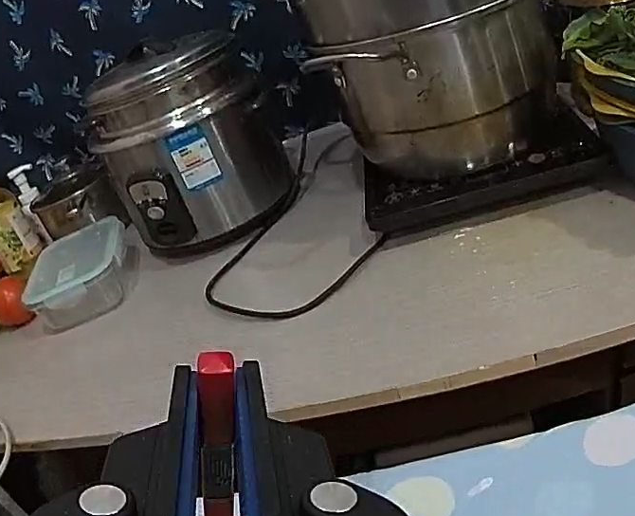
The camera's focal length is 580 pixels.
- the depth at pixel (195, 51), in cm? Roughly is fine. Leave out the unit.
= 69
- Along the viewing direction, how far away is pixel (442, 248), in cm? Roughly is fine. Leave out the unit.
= 61
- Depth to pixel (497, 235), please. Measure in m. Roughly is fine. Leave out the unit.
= 0.59
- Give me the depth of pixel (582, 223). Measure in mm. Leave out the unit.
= 556
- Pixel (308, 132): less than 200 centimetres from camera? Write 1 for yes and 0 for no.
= 1
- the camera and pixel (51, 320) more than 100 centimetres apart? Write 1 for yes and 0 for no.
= 0
